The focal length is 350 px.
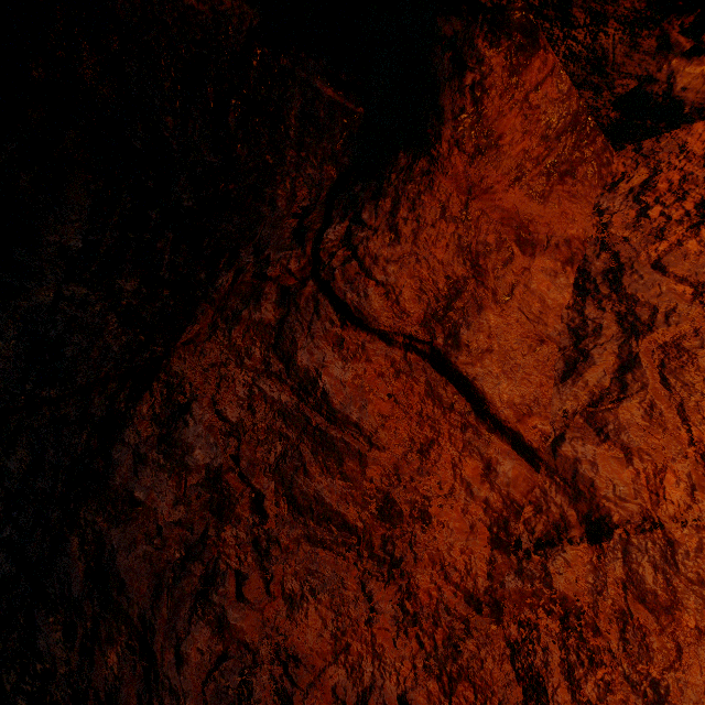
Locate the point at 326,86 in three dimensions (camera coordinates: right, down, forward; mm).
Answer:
(-116, -1190, 1576)

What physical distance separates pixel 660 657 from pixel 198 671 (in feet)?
4.23

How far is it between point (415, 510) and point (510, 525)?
0.96 ft

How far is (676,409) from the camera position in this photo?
1104 millimetres

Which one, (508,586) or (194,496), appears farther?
(194,496)

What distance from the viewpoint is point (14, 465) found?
1.53 m

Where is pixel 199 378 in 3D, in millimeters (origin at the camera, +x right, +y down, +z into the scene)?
(-608, 103, 1404)

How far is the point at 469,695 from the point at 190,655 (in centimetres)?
85

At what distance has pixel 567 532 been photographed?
1.04 meters

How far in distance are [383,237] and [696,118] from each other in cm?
115

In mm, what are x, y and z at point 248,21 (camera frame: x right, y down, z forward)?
(-456, -1450, 1544)

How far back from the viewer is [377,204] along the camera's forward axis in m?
1.40

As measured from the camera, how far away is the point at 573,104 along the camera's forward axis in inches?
50.1

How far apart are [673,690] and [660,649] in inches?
3.1

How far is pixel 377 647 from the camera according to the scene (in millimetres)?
1030

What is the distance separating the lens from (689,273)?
1227 millimetres

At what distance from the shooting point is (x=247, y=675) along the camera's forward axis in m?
1.07

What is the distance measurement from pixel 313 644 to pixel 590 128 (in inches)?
80.3

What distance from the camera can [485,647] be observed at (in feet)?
3.21

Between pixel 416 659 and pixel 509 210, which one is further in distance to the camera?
pixel 509 210

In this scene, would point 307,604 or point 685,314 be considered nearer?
point 307,604
